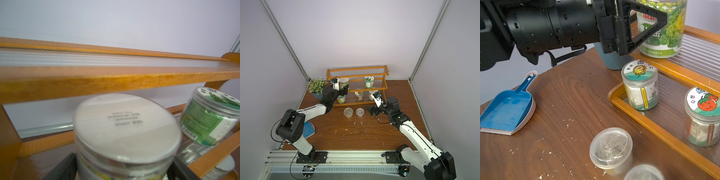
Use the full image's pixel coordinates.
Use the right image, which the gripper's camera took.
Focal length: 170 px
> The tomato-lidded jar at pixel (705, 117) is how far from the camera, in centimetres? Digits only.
25.4
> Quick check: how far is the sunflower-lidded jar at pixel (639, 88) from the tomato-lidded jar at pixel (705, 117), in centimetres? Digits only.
16.4
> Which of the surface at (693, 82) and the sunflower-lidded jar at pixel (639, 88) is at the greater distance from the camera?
sunflower-lidded jar at pixel (639, 88)
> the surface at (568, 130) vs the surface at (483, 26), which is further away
surface at (568, 130)
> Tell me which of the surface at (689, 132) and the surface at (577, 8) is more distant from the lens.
surface at (689, 132)
